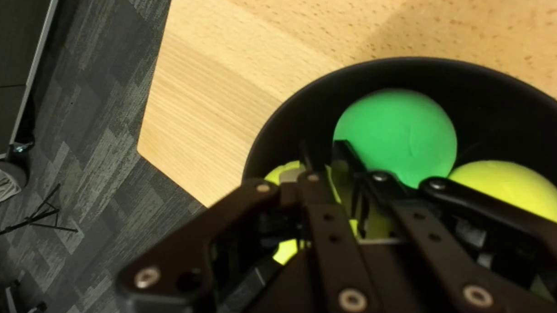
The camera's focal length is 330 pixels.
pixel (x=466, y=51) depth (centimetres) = 17
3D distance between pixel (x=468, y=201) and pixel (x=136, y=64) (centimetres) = 159
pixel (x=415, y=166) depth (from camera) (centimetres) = 15
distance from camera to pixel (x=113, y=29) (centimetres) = 150
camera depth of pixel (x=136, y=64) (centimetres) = 148
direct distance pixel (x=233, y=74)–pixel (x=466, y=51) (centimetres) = 15
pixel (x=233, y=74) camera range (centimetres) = 25
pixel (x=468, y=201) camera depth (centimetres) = 12
